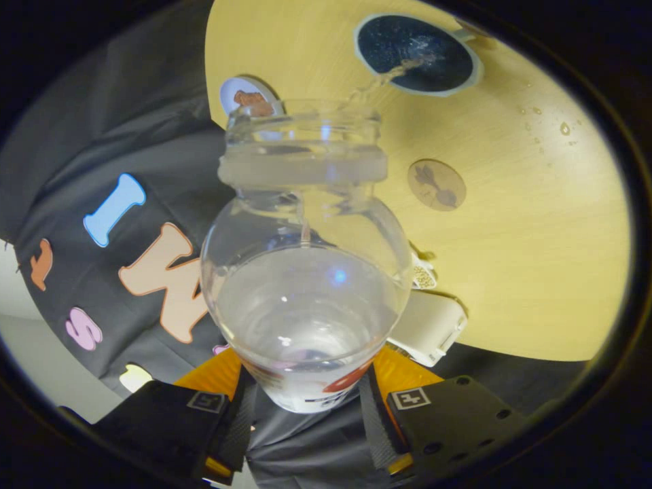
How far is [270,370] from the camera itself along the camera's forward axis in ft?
0.214

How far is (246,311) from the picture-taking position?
0.062 meters

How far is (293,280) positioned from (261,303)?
13mm

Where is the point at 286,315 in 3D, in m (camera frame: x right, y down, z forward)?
(-0.012, 0.024, 0.062)

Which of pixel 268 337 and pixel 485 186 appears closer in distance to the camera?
pixel 268 337

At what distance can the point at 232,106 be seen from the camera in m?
0.360

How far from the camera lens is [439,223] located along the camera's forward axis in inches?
11.88

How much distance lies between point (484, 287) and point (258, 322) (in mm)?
384

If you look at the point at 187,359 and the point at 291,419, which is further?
the point at 291,419

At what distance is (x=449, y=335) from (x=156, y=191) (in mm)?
913

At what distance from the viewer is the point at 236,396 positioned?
66mm

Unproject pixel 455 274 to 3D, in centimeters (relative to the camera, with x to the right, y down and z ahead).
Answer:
(23.2, 5.9, 34.7)

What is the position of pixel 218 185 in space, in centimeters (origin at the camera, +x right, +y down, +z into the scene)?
(-33.5, -21.7, 62.3)

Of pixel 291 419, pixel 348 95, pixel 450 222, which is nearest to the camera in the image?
pixel 348 95

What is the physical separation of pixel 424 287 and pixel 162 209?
77.2 cm

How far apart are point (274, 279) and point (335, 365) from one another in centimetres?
3.9

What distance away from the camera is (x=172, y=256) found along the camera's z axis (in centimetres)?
56.5

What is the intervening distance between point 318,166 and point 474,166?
22.9 centimetres

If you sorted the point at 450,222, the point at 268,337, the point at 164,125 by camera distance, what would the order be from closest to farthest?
the point at 268,337 < the point at 450,222 < the point at 164,125

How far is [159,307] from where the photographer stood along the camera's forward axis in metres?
0.530

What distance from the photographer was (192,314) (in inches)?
22.39

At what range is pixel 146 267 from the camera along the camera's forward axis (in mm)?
530
